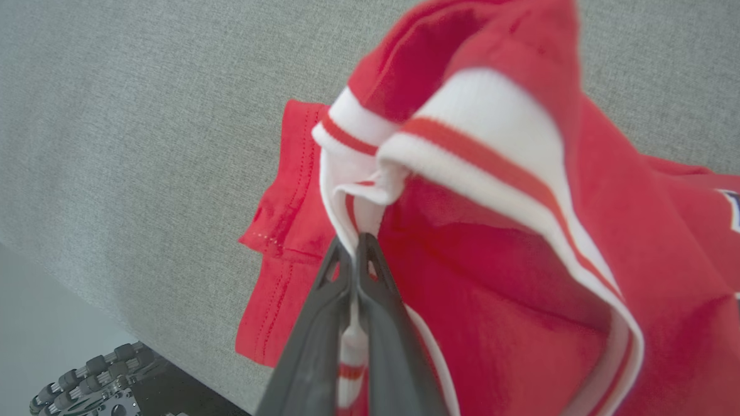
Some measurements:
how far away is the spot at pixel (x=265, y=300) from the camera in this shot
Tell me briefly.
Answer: It's about 16.0 cm away.
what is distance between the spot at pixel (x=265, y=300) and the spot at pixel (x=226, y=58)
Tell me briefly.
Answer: I get 14.7 cm.
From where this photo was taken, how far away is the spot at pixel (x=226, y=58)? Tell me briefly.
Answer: I'd say 18.8 cm.
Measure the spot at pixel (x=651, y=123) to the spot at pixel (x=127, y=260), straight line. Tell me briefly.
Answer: Close to 30.5 cm.
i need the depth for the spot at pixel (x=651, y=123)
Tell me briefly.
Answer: 14.9 cm.
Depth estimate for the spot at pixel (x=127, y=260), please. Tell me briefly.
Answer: Approximately 19.3 cm.
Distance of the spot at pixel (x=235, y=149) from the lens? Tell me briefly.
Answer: Roughly 17.9 cm from the viewpoint.
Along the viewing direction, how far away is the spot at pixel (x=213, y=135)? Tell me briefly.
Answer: About 18.3 cm.
